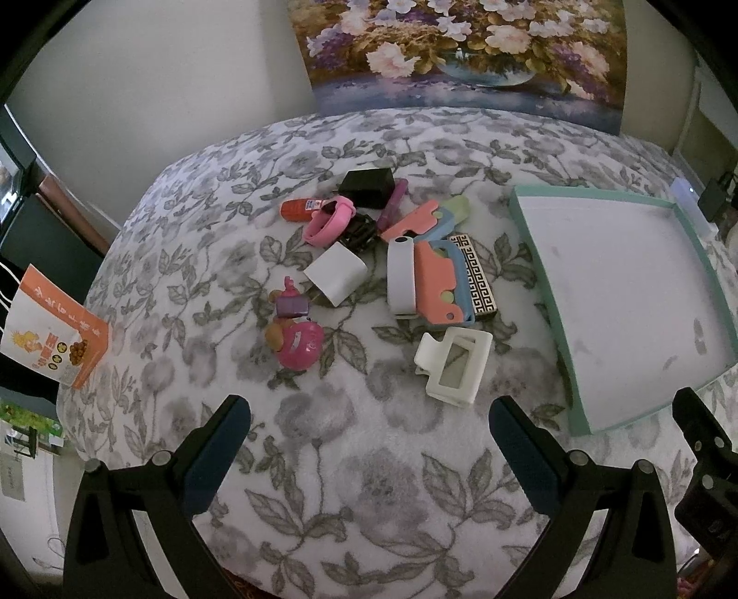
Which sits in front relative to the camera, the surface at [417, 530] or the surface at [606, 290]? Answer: the surface at [417, 530]
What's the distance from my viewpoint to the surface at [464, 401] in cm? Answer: 16 centimetres
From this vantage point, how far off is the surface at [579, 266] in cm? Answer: 21 centimetres
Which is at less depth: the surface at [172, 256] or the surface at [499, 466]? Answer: the surface at [499, 466]
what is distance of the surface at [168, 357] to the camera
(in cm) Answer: 26 centimetres
